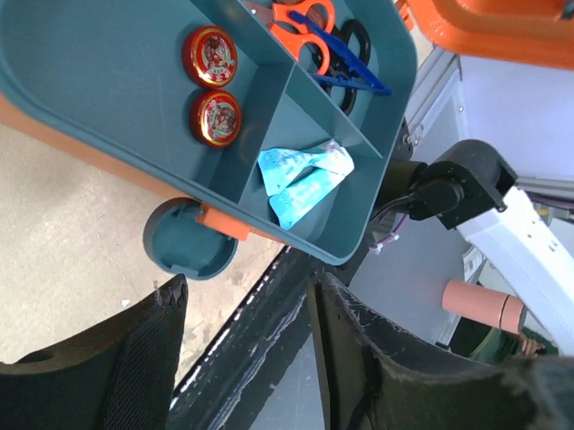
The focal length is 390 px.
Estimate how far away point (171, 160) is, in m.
0.17
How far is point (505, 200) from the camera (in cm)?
37.3
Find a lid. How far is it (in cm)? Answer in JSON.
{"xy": [189, 250], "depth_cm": 18.4}
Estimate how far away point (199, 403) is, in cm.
35.1
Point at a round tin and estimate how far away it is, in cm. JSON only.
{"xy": [210, 56], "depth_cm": 16.6}
